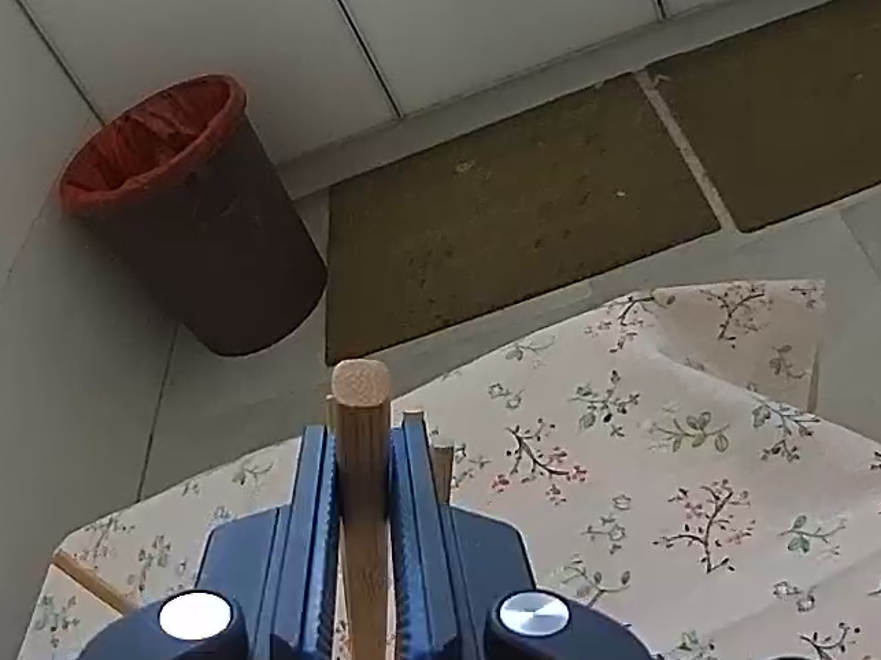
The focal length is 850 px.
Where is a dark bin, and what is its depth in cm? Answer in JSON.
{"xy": [177, 185], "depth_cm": 92.9}
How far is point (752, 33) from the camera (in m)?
1.13
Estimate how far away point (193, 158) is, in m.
0.92
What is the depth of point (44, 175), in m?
1.03
